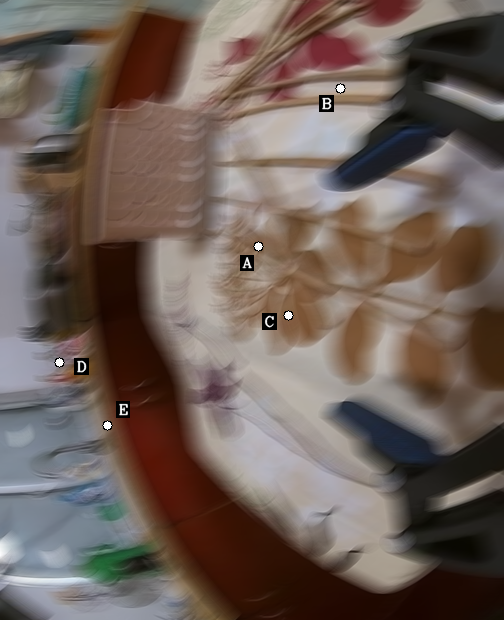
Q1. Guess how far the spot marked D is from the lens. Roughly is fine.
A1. 103cm

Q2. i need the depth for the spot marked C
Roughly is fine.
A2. 23cm

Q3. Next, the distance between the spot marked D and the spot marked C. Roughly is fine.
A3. 131cm

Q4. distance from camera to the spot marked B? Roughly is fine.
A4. 14cm

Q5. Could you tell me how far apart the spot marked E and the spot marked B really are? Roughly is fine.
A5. 84cm

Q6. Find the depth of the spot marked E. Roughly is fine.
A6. 61cm

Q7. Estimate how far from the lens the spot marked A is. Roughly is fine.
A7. 25cm

